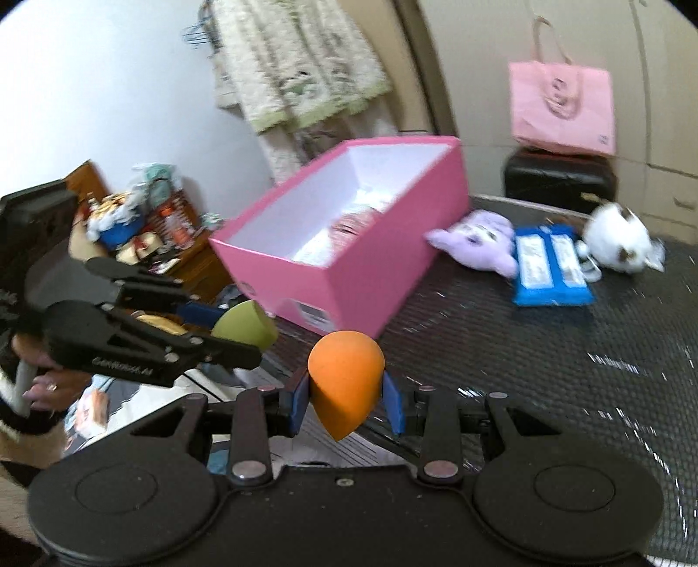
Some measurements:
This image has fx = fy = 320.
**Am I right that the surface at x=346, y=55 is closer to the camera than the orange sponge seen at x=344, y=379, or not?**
no

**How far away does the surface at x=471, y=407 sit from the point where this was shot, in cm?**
8.7 cm

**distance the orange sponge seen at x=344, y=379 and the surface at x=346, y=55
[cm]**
125.5 cm

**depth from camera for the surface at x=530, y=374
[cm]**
24.1 cm

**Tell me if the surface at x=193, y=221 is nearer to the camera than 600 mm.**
no

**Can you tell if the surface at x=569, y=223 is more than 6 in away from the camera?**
yes

